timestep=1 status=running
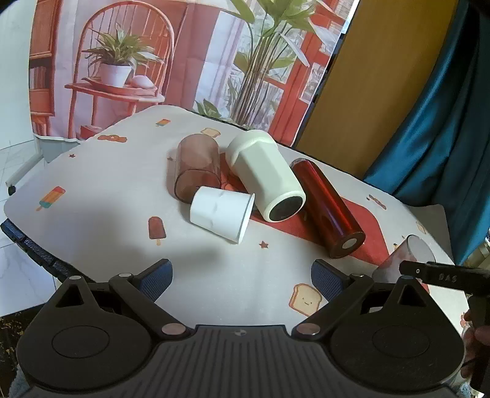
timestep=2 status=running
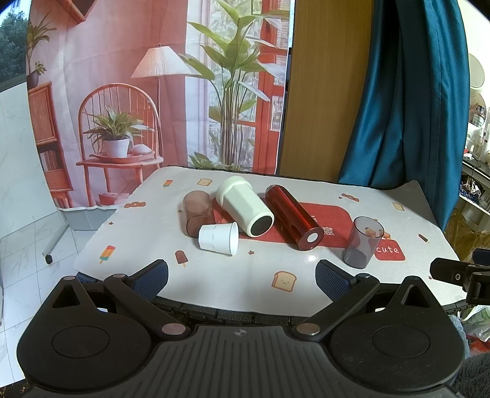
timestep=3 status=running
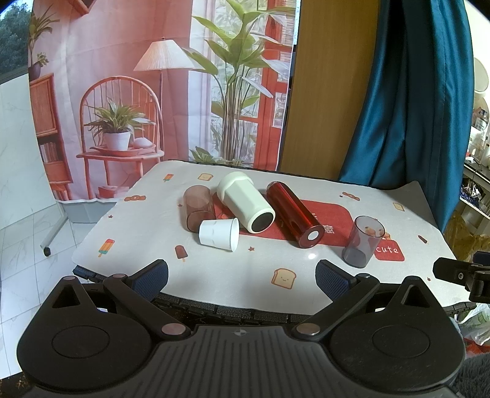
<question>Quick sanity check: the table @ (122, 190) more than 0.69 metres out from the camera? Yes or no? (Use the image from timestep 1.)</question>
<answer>no</answer>
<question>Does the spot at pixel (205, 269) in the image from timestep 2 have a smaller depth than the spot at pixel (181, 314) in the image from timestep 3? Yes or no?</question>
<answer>no</answer>
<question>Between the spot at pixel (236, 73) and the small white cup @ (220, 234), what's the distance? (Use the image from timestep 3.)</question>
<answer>0.649 metres</answer>
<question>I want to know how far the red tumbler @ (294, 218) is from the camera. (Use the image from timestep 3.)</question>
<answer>0.481 metres</answer>
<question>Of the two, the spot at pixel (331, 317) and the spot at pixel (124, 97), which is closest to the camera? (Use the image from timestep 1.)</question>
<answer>the spot at pixel (331, 317)</answer>
